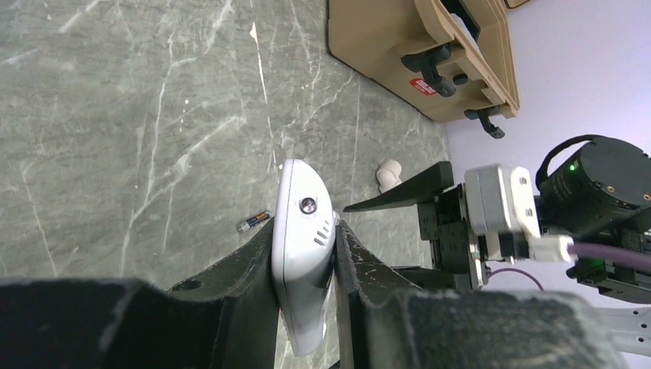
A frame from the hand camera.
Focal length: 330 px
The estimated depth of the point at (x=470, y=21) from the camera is 27 in.
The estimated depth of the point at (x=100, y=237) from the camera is 10 in.
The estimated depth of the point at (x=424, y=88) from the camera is 24 in.
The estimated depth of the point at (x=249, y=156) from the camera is 14 in.
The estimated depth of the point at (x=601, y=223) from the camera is 9 in.
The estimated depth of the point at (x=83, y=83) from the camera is 10 in.
